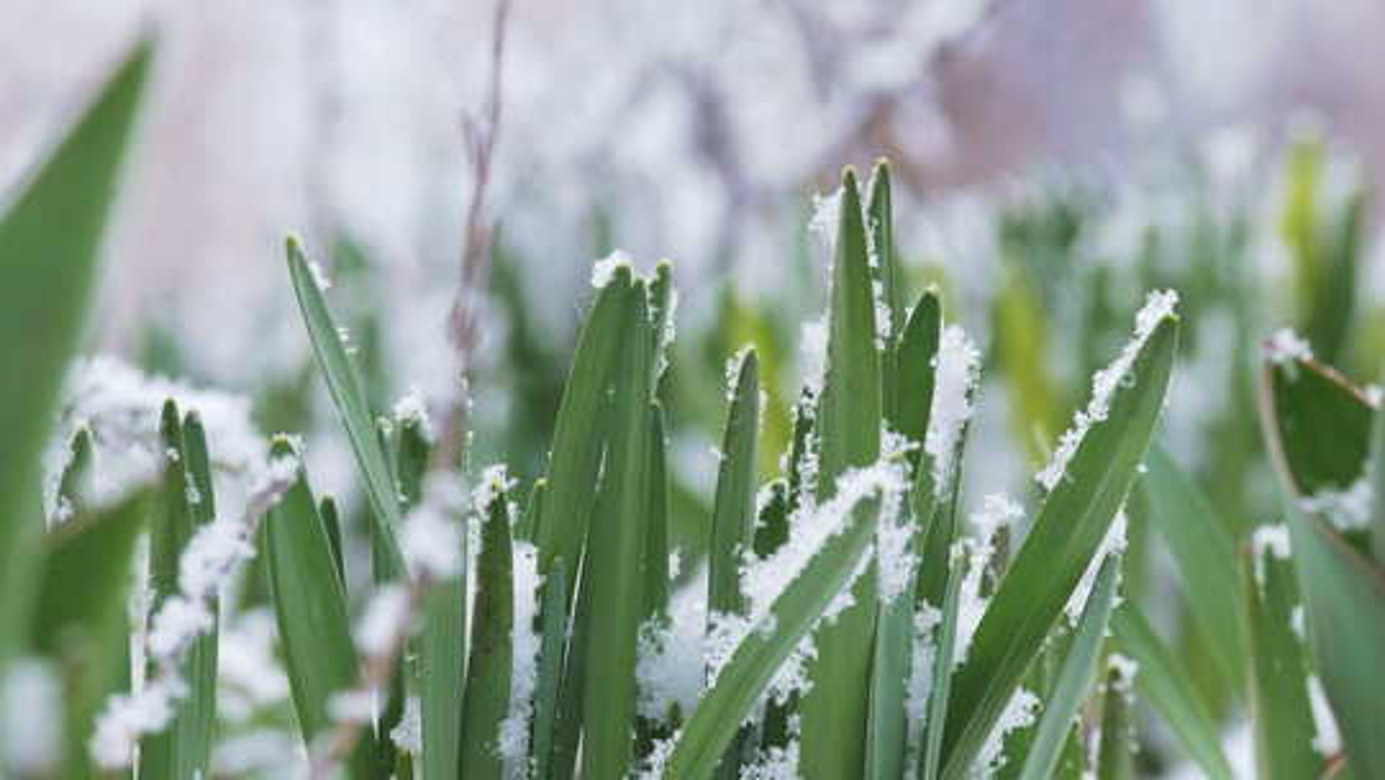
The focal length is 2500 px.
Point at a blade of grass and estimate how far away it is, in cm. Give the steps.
Location: (347, 404)
Edges: (291, 239), (403, 568)
Apparent span = √((403 − 291)² + (568 − 239)²) = 348 px
True span ≈ 7.3 cm
Depth = focal length × true span ÷ apparent span = 2500 × 7.3 ÷ 348 = 52.4 cm
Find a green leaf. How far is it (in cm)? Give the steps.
Location: (583, 429)
Edges: (568, 593), (619, 268)
Apparent span = √((619 − 568)² + (593 − 268)²) = 329 px
True span ≈ 7.2 cm
Depth = focal length × true span ÷ apparent span = 2500 × 7.2 ÷ 329 = 54.7 cm
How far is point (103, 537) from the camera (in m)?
0.409
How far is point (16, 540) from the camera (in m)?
0.393
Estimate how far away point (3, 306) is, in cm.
38.6
